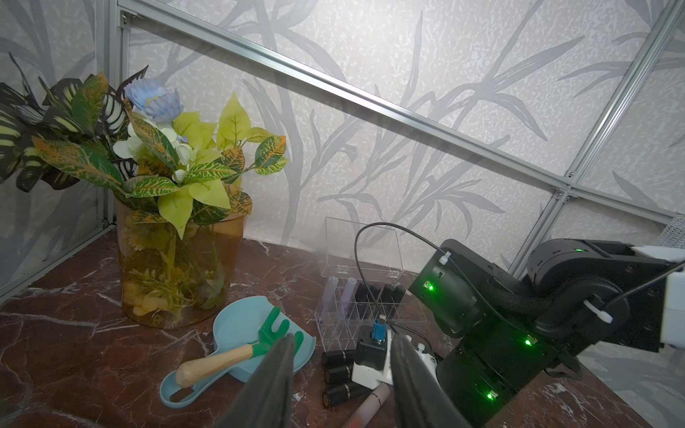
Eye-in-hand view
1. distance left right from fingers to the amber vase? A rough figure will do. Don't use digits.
left twenty-two centimetres
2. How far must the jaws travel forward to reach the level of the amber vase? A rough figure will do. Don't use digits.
twenty centimetres
